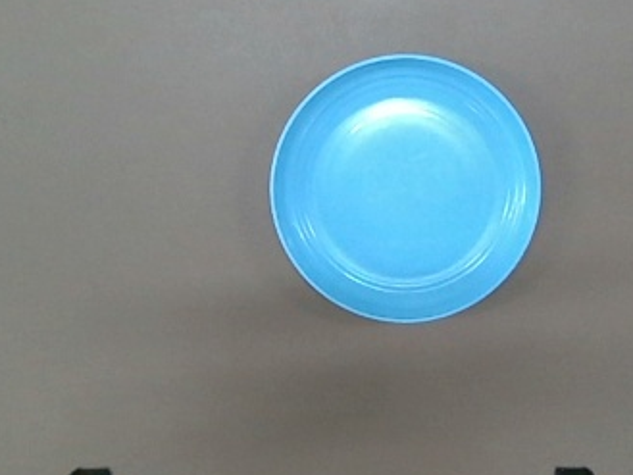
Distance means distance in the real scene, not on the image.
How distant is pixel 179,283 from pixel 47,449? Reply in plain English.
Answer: The straight-line distance between pixel 47,449 and pixel 179,283 is 176 mm.
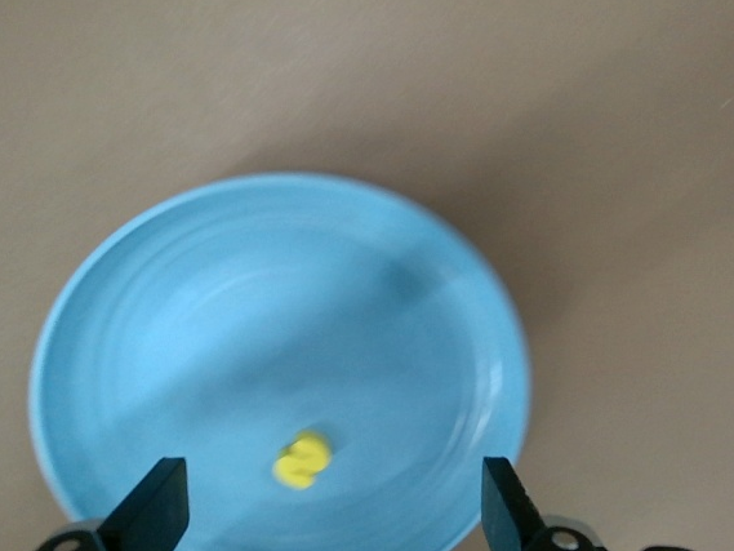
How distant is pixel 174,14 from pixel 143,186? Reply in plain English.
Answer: The straight-line distance between pixel 143,186 and pixel 174,14 is 65 mm.
